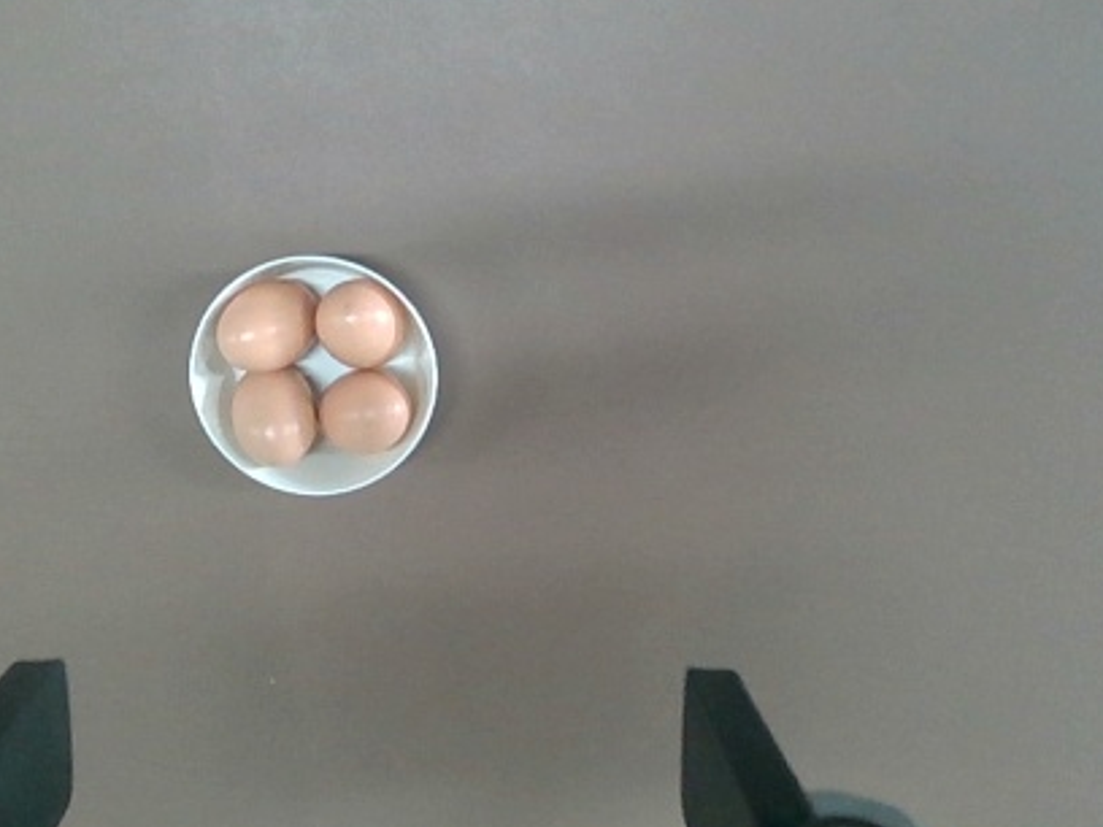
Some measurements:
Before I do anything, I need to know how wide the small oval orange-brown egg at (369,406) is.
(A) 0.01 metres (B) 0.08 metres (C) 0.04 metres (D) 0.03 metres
C
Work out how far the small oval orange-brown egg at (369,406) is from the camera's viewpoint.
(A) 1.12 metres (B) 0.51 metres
B
